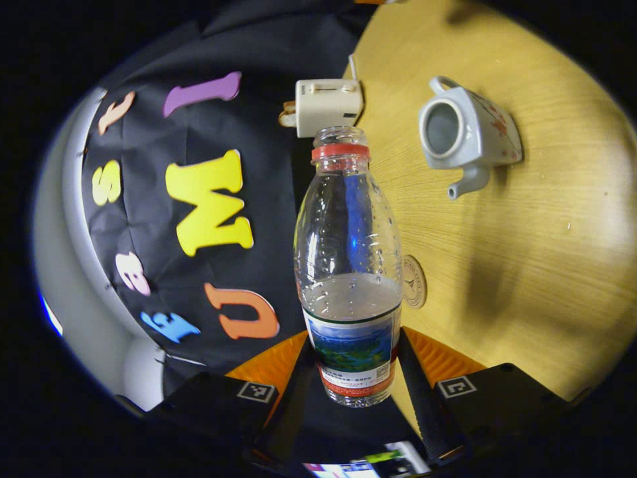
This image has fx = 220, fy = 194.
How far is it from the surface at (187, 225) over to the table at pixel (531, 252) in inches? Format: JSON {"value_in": 31.8}
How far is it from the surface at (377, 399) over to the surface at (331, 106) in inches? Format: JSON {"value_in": 19.9}
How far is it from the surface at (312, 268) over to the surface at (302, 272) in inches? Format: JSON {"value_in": 0.3}
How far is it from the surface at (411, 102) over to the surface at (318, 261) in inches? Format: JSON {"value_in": 10.3}
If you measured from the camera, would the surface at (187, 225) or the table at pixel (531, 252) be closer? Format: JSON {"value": "table at pixel (531, 252)"}
